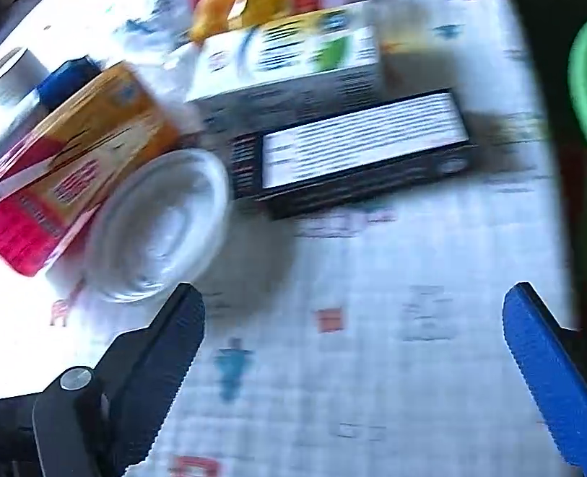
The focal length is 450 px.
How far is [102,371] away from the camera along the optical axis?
0.082m

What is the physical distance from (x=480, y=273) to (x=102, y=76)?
233 millimetres

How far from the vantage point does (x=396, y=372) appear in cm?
16.8

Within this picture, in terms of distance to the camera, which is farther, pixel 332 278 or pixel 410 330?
pixel 332 278

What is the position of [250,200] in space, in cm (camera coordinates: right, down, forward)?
(-2.1, -1.8, 21.7)

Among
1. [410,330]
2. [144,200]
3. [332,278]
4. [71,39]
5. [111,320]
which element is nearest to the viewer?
[410,330]

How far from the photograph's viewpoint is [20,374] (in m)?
0.229

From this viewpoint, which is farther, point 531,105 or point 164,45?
point 164,45

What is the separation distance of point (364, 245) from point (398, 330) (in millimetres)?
44

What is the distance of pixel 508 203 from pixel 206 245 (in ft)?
0.489

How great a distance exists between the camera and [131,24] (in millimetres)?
310

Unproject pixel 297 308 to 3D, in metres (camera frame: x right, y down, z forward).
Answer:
(0.001, 0.031, 0.197)

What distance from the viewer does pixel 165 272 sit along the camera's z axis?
0.751 feet

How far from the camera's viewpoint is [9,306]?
262mm

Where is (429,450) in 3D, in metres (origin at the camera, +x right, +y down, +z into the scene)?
(0.048, 0.082, 0.149)

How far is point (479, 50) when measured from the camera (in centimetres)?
24.1

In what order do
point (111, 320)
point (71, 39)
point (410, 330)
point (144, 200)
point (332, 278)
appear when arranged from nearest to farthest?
point (410, 330), point (332, 278), point (111, 320), point (144, 200), point (71, 39)

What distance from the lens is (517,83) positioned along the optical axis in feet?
0.717

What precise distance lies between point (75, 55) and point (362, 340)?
45.0 centimetres

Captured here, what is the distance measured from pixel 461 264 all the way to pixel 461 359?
42mm

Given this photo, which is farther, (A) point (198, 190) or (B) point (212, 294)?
(A) point (198, 190)

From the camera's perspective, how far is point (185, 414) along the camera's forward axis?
0.617ft

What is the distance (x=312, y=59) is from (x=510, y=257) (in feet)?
0.458
